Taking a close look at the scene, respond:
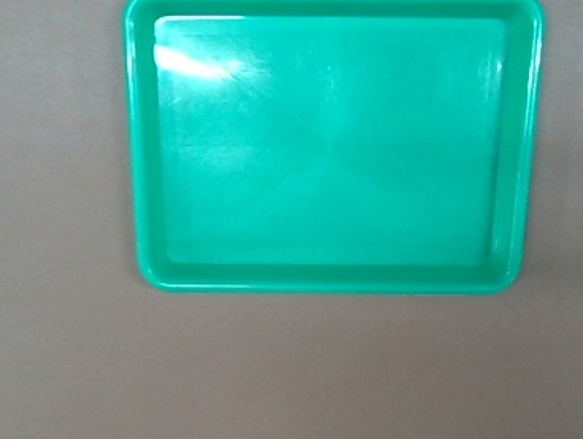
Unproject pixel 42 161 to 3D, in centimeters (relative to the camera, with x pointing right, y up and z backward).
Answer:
(-21.8, 5.0, -54.9)

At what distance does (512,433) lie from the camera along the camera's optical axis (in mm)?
590

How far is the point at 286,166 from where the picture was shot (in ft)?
1.793

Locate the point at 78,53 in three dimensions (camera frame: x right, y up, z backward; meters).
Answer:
(-0.178, 0.138, -0.532)

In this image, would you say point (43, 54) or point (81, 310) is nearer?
point (43, 54)

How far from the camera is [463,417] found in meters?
0.588

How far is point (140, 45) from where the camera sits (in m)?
0.514

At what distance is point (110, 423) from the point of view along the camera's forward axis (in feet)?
1.953

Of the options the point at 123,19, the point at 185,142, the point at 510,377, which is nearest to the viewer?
the point at 123,19

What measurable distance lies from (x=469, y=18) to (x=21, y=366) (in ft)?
1.684

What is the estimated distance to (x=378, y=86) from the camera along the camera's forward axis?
532mm

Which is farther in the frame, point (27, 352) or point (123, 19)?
point (27, 352)

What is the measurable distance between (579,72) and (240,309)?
0.361 m

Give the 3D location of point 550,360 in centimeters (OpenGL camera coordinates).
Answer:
(24.9, -13.5, -57.6)

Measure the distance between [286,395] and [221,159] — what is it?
23.2cm

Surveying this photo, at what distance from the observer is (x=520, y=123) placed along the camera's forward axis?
1.697ft

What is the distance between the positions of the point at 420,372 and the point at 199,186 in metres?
0.272

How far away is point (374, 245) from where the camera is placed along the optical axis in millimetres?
558

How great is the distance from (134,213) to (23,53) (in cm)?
16.0

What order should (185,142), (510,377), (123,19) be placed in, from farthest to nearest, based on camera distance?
(510,377), (185,142), (123,19)

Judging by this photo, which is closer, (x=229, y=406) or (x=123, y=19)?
(x=123, y=19)

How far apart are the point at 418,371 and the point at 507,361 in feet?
0.282

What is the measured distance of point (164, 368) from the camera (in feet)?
1.913
